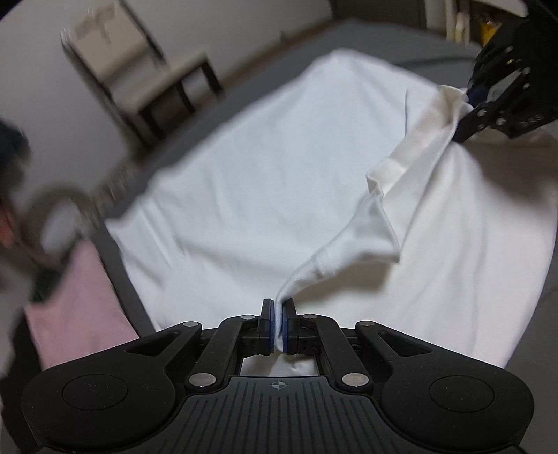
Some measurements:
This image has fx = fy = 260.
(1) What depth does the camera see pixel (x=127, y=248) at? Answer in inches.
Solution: 10 in.
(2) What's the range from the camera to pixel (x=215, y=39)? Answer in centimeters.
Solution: 122 cm.
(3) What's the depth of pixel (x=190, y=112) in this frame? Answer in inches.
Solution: 52 in.
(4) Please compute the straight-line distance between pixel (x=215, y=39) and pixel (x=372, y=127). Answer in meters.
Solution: 1.55 m.
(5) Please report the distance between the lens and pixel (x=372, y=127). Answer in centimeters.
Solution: 25 cm.
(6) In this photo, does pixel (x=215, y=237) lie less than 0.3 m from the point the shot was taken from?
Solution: Yep.
